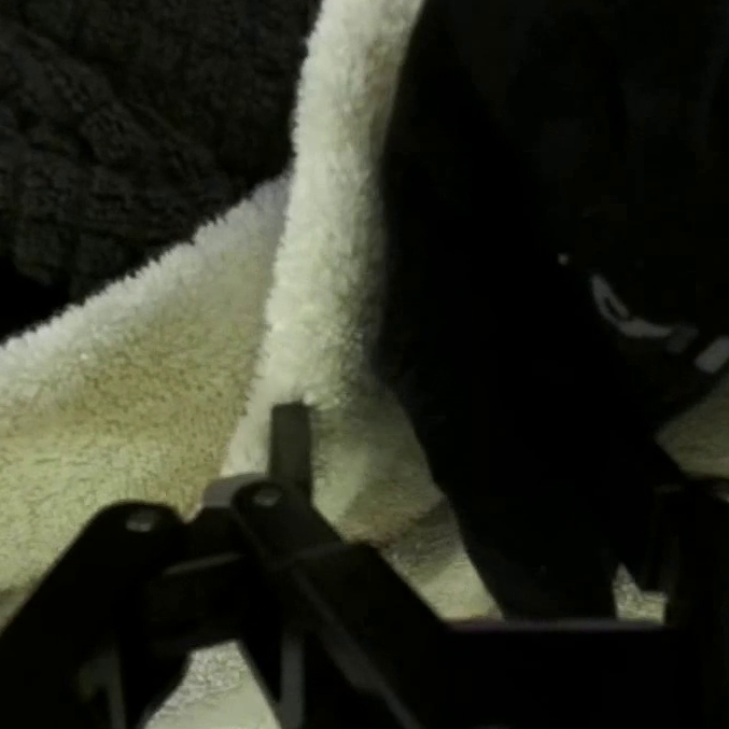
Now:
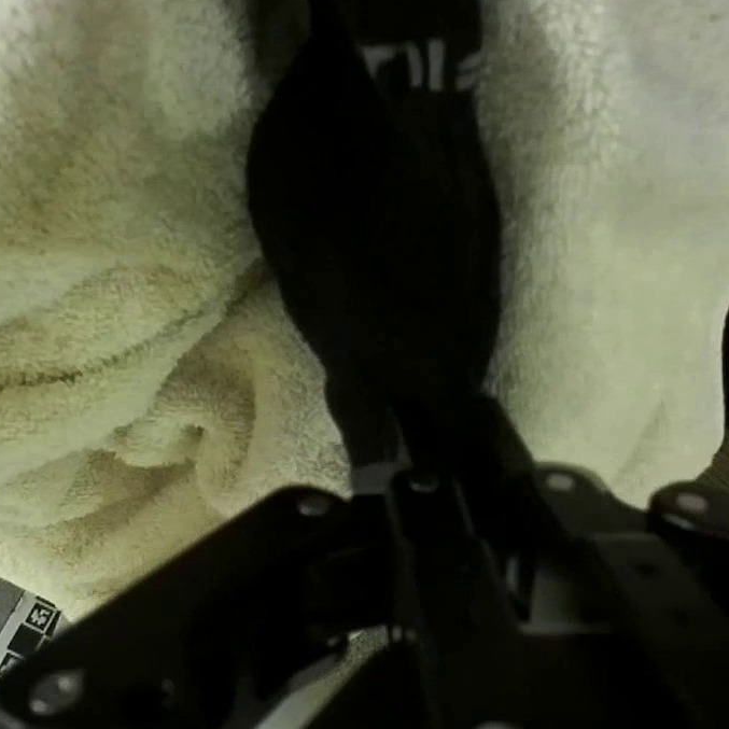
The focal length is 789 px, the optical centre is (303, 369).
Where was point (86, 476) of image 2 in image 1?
hidden
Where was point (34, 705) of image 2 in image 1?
on the gripper
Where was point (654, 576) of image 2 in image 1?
on the gripper
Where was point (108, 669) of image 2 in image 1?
on the gripper
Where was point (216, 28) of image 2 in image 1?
hidden
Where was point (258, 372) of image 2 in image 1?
hidden
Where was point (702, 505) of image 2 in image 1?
on the gripper
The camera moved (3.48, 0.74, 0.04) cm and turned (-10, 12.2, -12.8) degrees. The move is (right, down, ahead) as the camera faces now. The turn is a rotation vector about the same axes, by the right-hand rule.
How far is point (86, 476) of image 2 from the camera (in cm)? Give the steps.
Match in image 1: hidden, so can't triangulate
Depth by eye ≈ 33.7 cm
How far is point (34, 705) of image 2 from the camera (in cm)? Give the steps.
Match in image 1: it moves with the camera, so can't triangulate
Depth by eye ≈ 8.2 cm
